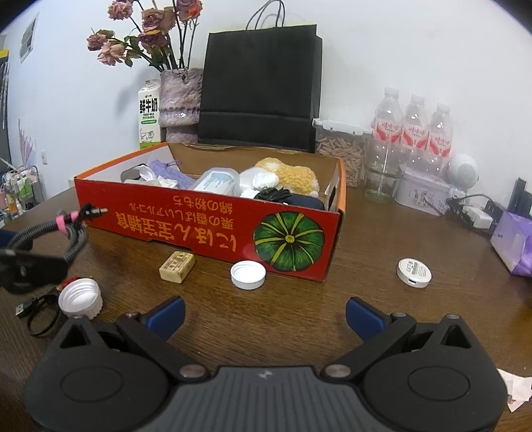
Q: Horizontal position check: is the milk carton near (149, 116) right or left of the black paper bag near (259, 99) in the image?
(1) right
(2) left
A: 2
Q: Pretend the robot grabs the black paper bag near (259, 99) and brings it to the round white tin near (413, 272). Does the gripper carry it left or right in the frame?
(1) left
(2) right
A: 2
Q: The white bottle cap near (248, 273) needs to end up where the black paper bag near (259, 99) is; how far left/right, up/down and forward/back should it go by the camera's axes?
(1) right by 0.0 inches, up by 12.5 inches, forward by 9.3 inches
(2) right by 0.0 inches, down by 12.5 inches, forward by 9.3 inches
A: 1
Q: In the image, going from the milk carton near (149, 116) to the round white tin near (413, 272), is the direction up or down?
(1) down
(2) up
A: 1
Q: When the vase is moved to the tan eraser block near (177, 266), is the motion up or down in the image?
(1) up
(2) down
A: 2
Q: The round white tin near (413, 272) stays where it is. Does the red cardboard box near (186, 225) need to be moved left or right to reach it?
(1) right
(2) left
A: 1
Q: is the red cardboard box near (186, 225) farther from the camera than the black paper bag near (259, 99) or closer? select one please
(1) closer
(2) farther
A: 1
